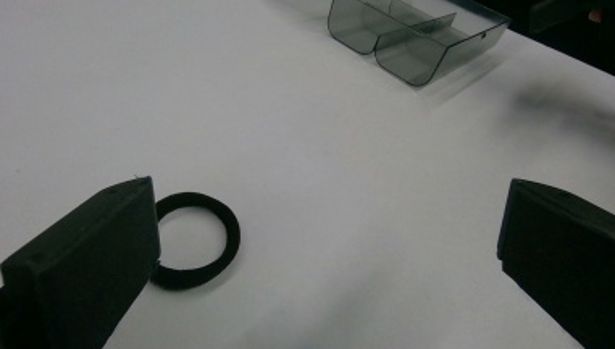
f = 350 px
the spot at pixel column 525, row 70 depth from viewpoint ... 16.5 inches
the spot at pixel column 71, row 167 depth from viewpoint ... 6.9 inches
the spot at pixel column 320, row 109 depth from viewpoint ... 10.4 inches
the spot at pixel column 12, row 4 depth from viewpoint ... 10.3 inches
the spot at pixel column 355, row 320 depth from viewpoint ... 6.3 inches
